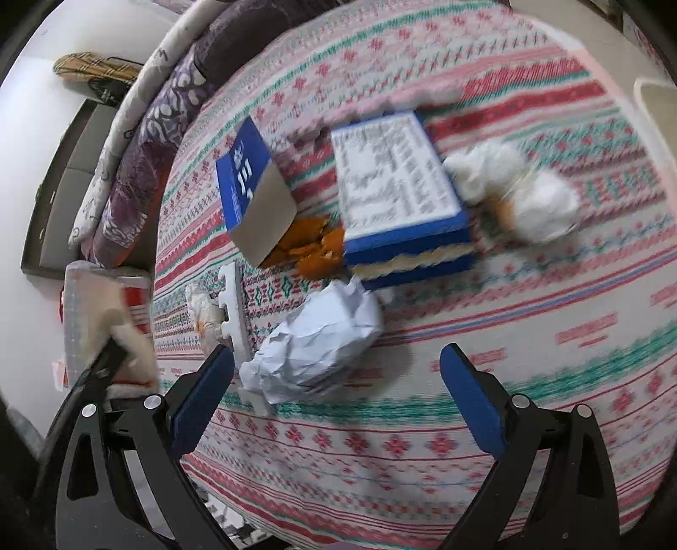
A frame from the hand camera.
> Estimate depth: the surface at 309,213.
18.6 centimetres.
> How far is the surface at 461,202 from where the picture was taken?
10.4 centimetres.
> Estimate the real-world distance between the surface at 330,317 and the surface at 482,167.
9.6 centimetres.
